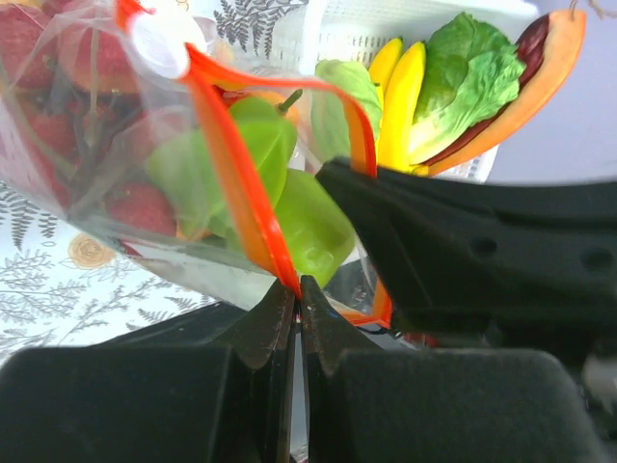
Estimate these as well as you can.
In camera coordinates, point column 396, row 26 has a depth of 0.405 metres.
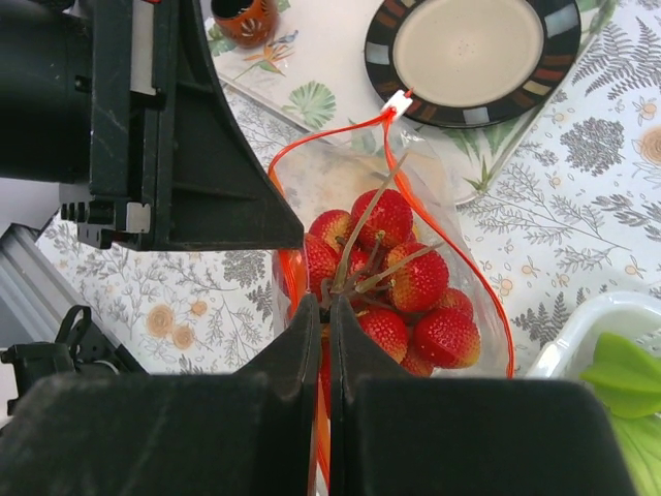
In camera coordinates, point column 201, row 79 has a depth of 0.153 metres.
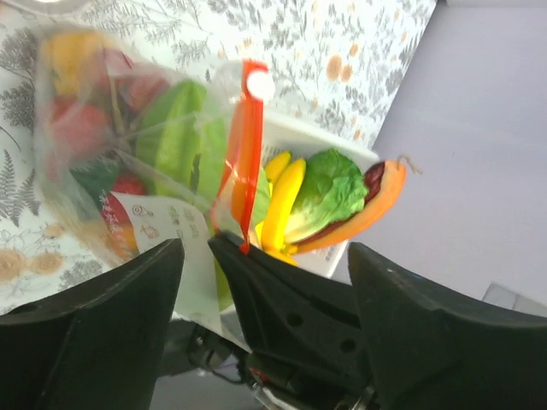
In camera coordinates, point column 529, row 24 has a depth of 0.630 metres.
